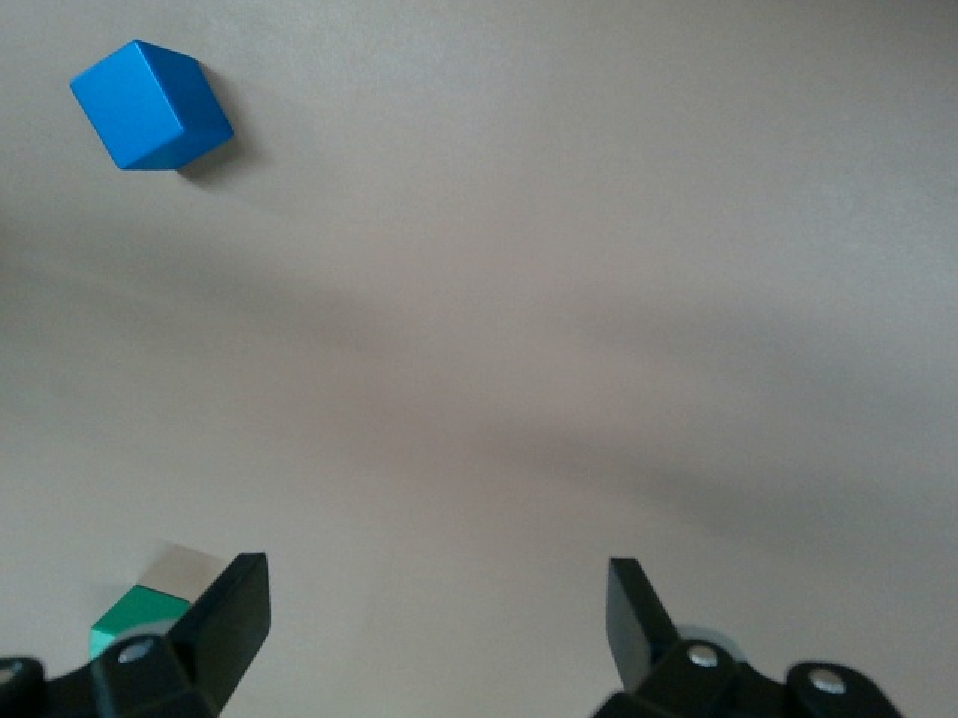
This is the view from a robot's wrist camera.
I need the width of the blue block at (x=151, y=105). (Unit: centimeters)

About 6.9 centimeters.

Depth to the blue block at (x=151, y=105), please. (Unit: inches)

About 12.1 inches.

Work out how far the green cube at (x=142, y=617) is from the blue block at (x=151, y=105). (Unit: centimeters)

About 38.2 centimeters.

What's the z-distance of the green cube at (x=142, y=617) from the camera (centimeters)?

About 45.4 centimeters.

